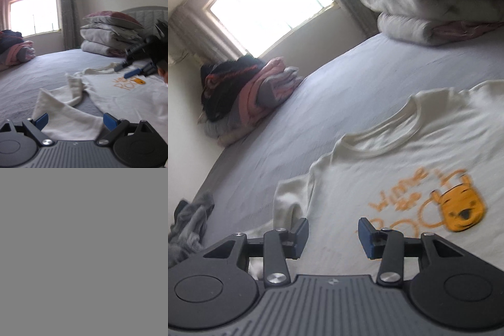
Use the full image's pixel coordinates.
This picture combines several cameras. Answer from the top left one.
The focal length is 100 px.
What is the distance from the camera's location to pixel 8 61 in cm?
77.8

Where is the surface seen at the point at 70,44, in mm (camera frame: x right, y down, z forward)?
(-316, -1013, 2303)

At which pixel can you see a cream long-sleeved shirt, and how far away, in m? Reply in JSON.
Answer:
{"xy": [134, 98], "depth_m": 0.234}

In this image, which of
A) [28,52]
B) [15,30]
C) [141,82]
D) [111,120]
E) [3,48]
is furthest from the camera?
[15,30]

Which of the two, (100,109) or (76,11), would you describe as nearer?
(100,109)

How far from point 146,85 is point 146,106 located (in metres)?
0.133

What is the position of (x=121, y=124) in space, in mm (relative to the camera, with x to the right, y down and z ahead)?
(37, 39, 83)

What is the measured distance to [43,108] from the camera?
0.197 meters

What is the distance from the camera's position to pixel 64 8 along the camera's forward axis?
6.142 ft

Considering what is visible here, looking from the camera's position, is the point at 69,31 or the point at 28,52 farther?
the point at 69,31

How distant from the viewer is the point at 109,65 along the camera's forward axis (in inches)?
18.99

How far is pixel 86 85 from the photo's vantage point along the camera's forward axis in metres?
0.305

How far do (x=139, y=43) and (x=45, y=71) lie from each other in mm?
474

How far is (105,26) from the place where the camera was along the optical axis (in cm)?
78.4

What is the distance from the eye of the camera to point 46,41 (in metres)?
2.174

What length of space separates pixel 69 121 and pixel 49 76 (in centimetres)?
29.7

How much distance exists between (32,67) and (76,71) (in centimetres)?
40.3

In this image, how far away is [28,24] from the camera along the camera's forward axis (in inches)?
75.60
